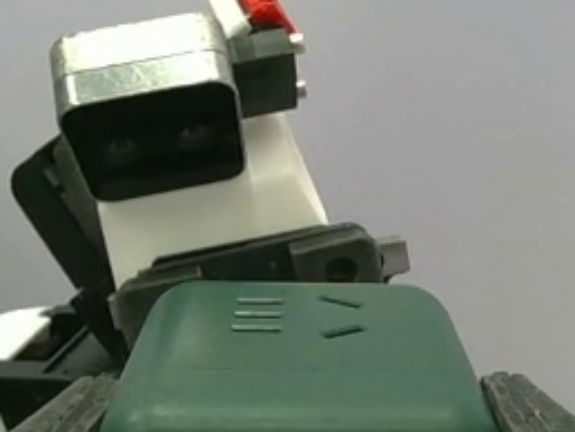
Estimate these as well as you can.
Measured from the camera, the farther of the spot at <486, 277> and the spot at <297, 417> is the spot at <486, 277>.
From the lens, the spot at <535, 170> is about 68.4 centimeters away.
Weighing the spot at <504, 72> against the spot at <72, 79> for camera distance, the nearer is the spot at <72, 79>.
The z-distance from the camera to the spot at <478, 150> is 67.7 centimeters.
The picture puts the spot at <535, 359> at a depth of 73.4 centimeters.
A string stretched from the spot at <535, 359> to the spot at <478, 150> would measure 19.4 centimeters.
